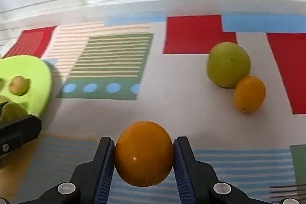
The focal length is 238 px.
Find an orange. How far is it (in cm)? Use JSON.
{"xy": [145, 153], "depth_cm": 10.6}
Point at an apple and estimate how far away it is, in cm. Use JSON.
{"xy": [228, 64], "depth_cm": 23.0}
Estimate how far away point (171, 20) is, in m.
0.365
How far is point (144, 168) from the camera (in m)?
0.105
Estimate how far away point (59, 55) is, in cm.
36.7
